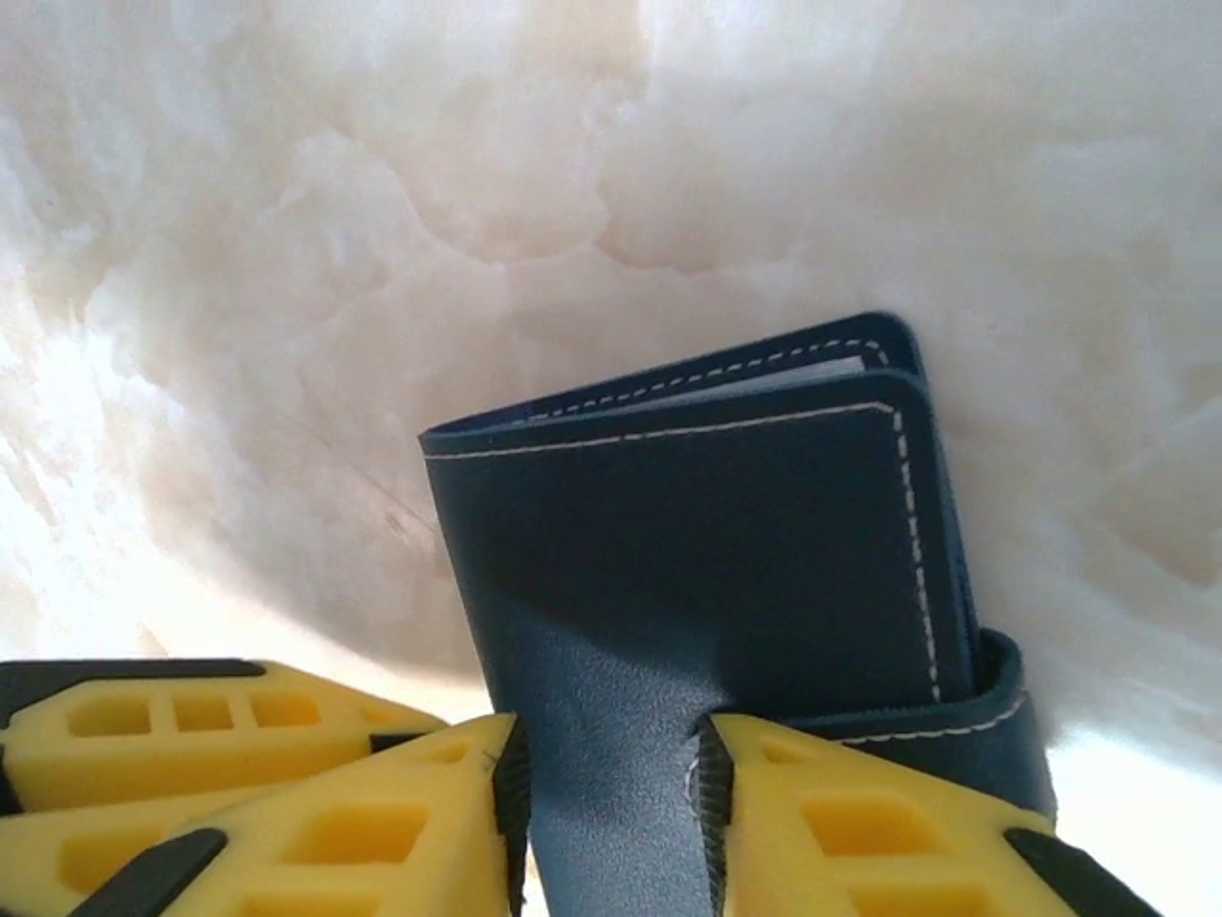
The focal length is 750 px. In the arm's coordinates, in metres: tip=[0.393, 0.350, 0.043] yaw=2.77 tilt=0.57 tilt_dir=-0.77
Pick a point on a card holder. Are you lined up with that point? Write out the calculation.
Card holder: pixel (684, 539)
Going straight down, the gripper lands at: (657, 707)
Error right in the image ≈ 0.004 m
Error up in the image ≈ 0.025 m
Image right, in the arm's axes = (cos(yaw), sin(yaw)) = (cos(2.77), sin(2.77)) = (-0.932, 0.363)
Image up, in the arm's axes = (-sin(yaw), cos(yaw)) = (-0.363, -0.932)
Move = error right × image right + error up × image up = 0.004 × (-0.932, 0.363) + 0.025 × (-0.363, -0.932) = (-0.013, -0.022) m
Target = tip + move = (0.393, 0.350) + (-0.013, -0.022) = (0.380, 0.328) m
Length of the move = √((-0.013)² + (-0.022)²) = 0.026 m
Lined up (within 0.02 m)? 0.026 ≥ 0.02, so no
